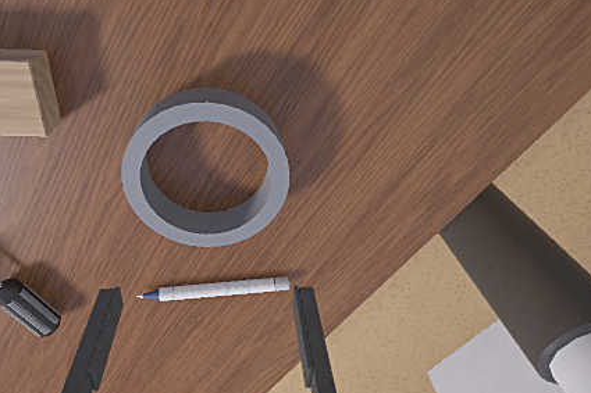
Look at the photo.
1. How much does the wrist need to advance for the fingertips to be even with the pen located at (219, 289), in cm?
approximately 11.0 cm
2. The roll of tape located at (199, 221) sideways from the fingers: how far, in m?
left: 0.013 m
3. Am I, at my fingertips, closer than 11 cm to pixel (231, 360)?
no
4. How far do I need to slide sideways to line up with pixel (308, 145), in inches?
right: 2.2 in
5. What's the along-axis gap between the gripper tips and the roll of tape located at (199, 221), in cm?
approximately 10.7 cm
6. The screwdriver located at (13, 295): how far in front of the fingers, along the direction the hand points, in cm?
approximately 9.9 cm
